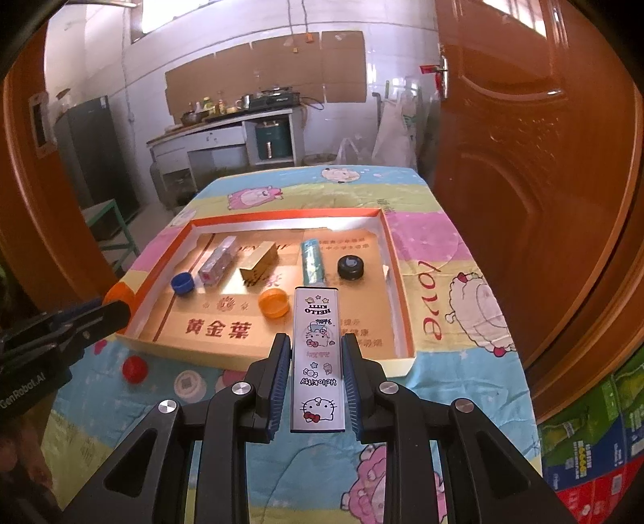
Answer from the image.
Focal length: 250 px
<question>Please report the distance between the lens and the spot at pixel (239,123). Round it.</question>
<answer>54 in.</answer>
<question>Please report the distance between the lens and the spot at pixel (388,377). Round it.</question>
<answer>7 in.</answer>
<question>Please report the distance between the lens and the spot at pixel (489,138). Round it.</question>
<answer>19 in.</answer>
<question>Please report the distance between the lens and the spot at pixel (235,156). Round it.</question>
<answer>70 in.</answer>
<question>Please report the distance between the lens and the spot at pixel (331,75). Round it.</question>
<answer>59 in.</answer>
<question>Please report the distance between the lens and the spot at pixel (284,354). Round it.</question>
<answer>4 in.</answer>
